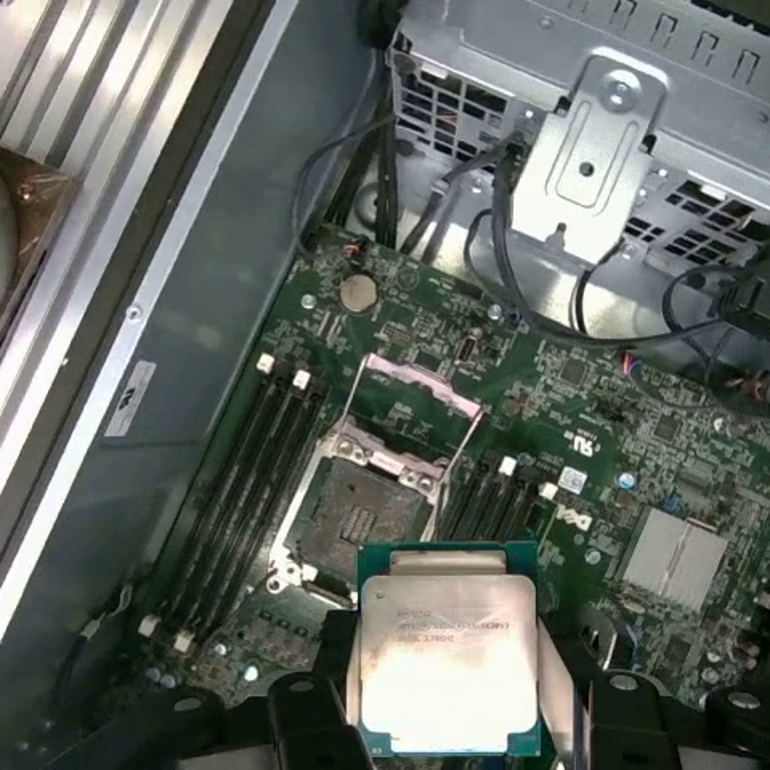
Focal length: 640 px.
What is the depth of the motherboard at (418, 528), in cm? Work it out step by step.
Actual size ≈ 30.7 cm
Edges: (214, 443), (753, 667)
Apparent size = √((753 − 214)² + (667 − 443)²) = 584 px
Depth = focal length × actual size ÷ apparent size = 640 × 30.7 ÷ 584 = 33.6 cm
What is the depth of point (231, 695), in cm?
33.5
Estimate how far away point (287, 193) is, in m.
0.300
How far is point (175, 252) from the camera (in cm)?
19.7
